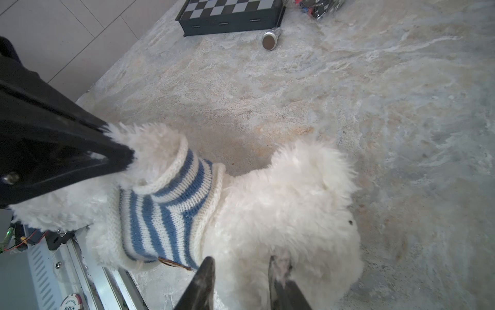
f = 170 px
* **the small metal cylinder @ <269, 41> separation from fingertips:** 0.36 m
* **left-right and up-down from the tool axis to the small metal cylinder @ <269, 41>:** 0.06 m to the right; 0.14 m up
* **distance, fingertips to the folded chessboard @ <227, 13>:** 0.45 m
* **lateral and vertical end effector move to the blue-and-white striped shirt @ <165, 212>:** 0.05 m to the left; 0.00 m up
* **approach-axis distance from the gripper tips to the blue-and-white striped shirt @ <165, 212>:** 0.04 m
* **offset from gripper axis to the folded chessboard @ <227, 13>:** 0.02 m to the left; 0.19 m up
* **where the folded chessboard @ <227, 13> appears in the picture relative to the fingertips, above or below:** above
